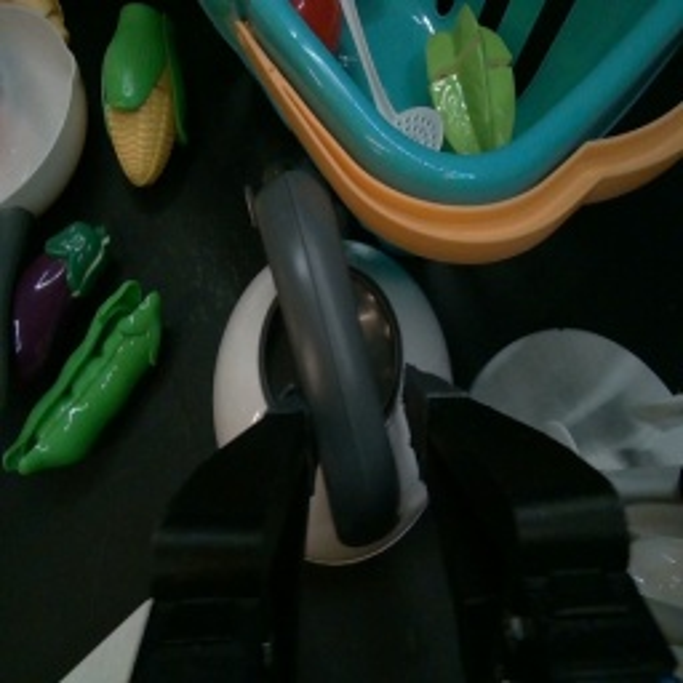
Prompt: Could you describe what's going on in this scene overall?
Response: A black gripper is positioned around the dark handle of a pale kettle on a black surface. Toy vegetables lie to the left beside part of a pale pan, and a teal basket with an orange handle sits at the top right with more toy items inside. Some pale and translucent kitchenware is on the right.

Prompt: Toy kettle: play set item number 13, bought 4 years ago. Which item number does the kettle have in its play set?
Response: The kettle is item number 13 in its play set.

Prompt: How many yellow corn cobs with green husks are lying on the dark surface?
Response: Just one

Prompt: When you look at this picture and think about how far things are from the camera, which would you say is nearer, the spot at (222, 132) or the spot at (516, 446)?
Response: the spot at (516, 446)

Prompt: Looking at this photo, what's the depth of the kettle @ (334, 361) in millimetres?
Response: approximately 111 millimetres

Prompt: What distance is there between the kettle @ (334, 361) and the spot at (164, 641) in millimetres?
Response: approximately 61 millimetres

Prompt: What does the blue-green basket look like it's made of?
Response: It looks like it's made of shiny plastic.

